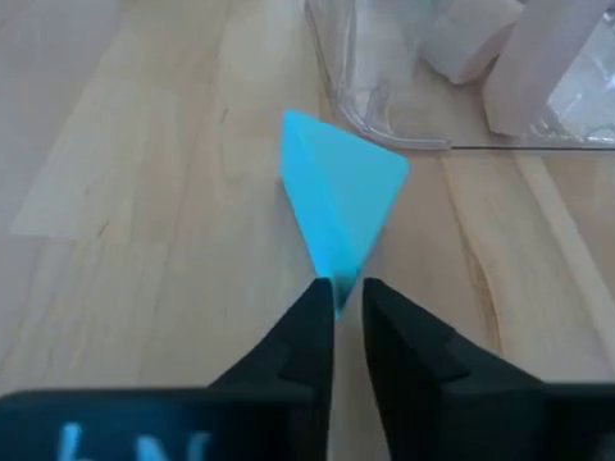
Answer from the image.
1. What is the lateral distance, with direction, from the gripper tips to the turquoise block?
0.3 cm to the left
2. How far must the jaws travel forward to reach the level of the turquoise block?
1.2 cm
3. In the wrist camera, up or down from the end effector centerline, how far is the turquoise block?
3.1 cm up
